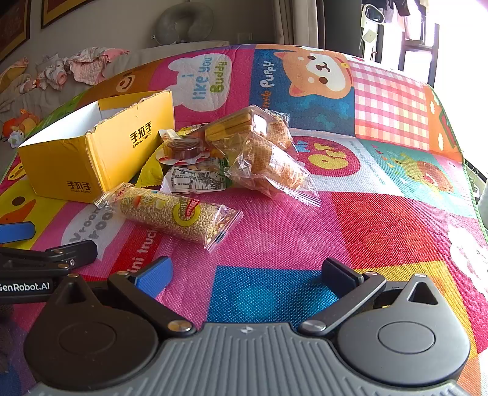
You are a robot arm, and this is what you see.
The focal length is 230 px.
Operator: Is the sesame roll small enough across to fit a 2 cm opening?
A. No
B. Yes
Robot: A
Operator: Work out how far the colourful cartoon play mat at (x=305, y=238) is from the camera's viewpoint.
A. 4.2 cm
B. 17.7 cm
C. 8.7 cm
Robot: B
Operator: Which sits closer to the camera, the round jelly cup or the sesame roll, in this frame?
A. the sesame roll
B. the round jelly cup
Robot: A
